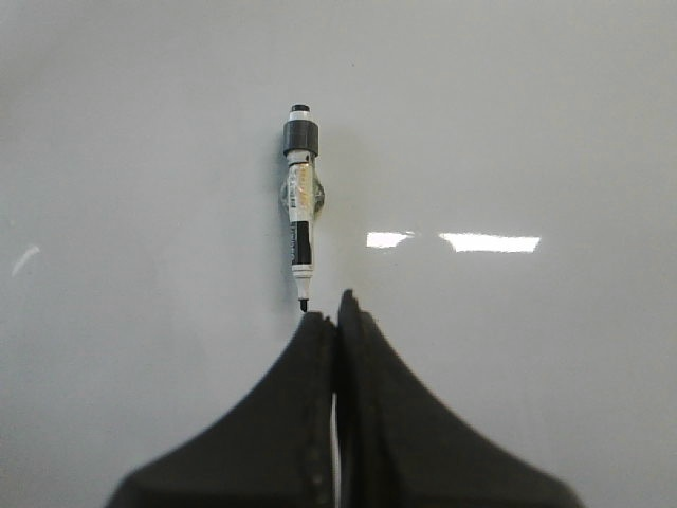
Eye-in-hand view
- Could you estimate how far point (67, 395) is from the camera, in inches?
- Looks like 12.3 inches.
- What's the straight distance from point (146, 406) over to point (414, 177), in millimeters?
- Approximately 223 millimeters.
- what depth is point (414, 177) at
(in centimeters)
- Somewhere near 35.6 centimeters.
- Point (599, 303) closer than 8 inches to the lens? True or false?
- False.
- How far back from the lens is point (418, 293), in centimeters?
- Somewhere near 33.6 centimeters.
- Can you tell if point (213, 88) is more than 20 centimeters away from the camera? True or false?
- True.
